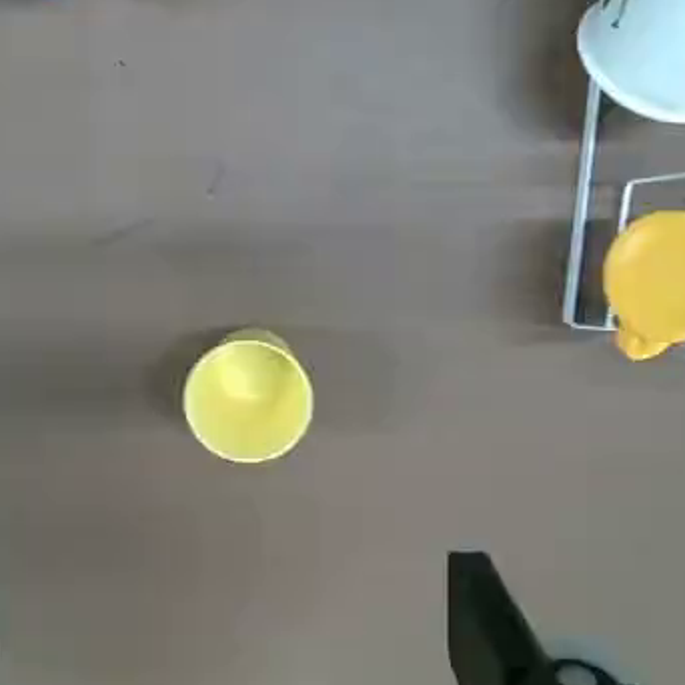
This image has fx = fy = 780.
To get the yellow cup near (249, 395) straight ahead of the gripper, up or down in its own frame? down
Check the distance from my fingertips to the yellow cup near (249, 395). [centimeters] 32.6 centimeters
